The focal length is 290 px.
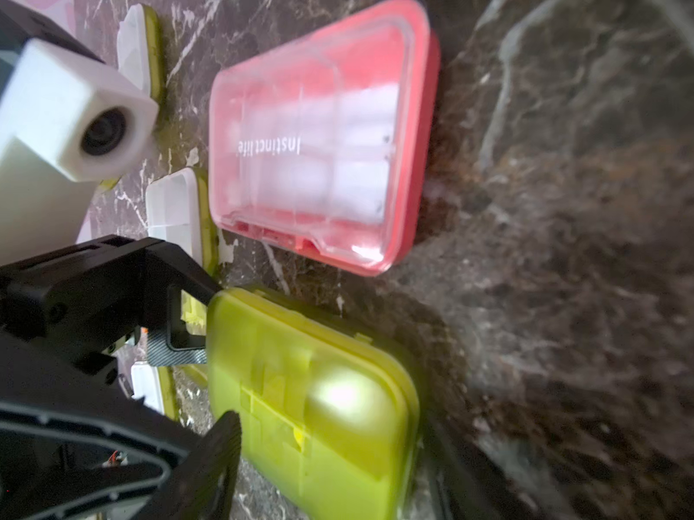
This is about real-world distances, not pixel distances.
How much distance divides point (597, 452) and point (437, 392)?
39 millimetres

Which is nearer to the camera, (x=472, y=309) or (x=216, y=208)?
(x=472, y=309)

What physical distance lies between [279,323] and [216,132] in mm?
97

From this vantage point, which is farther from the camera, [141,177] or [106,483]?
[141,177]

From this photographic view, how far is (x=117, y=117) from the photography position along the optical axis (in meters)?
0.094

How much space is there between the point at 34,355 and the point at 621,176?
0.507 feet

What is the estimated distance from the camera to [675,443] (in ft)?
0.212

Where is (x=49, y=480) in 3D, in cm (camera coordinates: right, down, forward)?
(-10.0, 6.9, 9.1)

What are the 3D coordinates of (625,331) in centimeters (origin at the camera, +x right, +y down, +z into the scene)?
(6.1, 1.5, 6.8)

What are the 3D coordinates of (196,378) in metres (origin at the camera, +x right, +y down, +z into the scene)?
(-0.126, 0.092, 0.235)

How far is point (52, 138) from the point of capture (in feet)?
0.260

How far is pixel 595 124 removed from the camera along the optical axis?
0.223ft

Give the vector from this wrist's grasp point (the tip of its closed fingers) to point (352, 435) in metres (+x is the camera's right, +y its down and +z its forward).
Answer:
(0.007, 0.001, -0.002)

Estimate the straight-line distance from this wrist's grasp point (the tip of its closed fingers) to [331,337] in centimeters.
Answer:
2.7

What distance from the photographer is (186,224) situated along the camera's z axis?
18.3cm

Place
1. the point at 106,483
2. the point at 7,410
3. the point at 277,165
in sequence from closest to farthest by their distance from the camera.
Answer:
the point at 7,410 → the point at 106,483 → the point at 277,165

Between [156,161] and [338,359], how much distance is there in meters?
0.261

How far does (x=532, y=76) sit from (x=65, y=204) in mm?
165

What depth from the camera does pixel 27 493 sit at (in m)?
0.087

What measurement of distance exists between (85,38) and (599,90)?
0.630m

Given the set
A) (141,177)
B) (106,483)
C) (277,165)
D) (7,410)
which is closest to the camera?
(7,410)

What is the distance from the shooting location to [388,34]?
0.077 meters

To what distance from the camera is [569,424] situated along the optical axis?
0.076m

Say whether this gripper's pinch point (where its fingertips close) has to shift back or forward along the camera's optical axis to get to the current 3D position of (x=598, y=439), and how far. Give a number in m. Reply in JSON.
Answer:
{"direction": "back", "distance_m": 0.022}

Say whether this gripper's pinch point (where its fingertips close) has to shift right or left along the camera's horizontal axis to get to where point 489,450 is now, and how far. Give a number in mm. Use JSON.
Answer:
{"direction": "right", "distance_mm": 47}

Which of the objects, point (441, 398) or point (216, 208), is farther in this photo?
point (216, 208)

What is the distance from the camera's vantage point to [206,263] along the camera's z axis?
18.2 centimetres
